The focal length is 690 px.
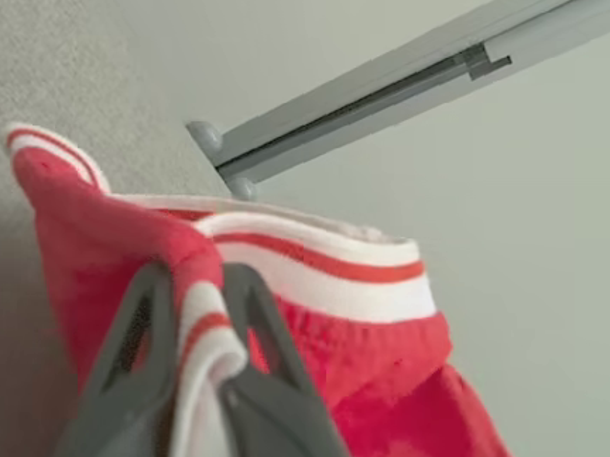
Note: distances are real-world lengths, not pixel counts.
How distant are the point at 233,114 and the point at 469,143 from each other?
0.22 metres

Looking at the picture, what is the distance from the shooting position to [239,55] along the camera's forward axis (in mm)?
632

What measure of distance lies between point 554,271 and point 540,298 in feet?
0.12

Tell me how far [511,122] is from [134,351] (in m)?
0.62

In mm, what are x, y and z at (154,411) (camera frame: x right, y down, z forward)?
(-17, 20, 75)

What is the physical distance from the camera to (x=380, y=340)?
141 mm

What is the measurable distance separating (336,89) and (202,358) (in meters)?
0.58

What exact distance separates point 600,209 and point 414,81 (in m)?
0.23

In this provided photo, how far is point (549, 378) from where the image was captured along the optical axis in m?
0.85

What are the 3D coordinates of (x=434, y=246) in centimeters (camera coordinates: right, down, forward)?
(13.2, 1.8, 74.1)

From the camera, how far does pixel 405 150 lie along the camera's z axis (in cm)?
68.0

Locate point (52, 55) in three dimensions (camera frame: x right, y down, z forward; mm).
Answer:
(-88, -61, 232)

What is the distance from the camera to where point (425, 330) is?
154mm

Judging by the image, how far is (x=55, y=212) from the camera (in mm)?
117

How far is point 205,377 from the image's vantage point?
7.8cm

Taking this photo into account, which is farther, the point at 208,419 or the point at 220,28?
the point at 220,28

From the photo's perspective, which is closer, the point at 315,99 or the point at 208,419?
the point at 208,419

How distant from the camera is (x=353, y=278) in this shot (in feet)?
0.45

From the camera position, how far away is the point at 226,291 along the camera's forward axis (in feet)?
0.31

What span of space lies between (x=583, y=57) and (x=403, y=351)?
21.71 inches
